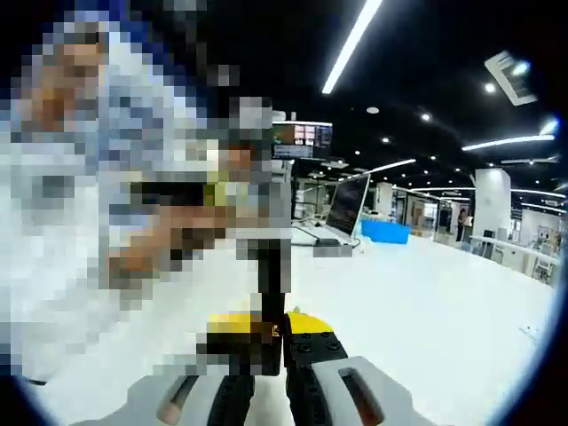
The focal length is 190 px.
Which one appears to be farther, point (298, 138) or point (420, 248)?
point (298, 138)

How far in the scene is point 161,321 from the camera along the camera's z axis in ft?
0.532

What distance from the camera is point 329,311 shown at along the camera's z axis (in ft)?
0.759

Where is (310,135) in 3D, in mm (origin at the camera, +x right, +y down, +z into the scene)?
(292, -740, 1449)

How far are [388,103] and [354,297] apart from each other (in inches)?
138.06

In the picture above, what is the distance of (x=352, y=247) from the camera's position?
59.9cm

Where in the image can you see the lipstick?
(271, 275)

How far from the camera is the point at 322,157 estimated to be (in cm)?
147.2

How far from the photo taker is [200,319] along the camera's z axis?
0.185m

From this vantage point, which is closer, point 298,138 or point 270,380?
point 270,380

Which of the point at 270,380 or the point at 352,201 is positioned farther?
the point at 352,201

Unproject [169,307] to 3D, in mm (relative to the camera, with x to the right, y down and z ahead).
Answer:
(-136, 109, 194)

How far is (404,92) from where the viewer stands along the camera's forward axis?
1.906 m

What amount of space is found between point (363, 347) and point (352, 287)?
0.539ft

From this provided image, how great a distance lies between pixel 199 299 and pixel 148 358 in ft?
0.415

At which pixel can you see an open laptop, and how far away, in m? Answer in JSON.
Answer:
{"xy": [348, 209], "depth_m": 0.670}

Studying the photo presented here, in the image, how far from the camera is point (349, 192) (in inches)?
27.66

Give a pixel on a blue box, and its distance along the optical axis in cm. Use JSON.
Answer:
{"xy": [386, 232], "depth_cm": 75.8}

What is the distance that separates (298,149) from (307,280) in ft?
4.497

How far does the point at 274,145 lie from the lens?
1.524 meters
